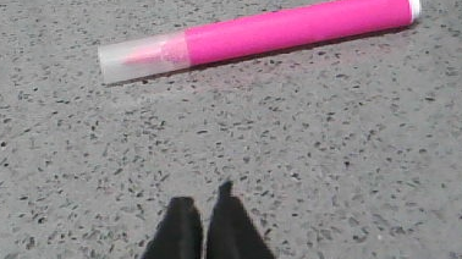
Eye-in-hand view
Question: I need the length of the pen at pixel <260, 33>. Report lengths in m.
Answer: Best guess, 0.13 metres.

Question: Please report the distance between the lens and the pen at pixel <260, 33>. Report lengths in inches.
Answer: 9 inches.

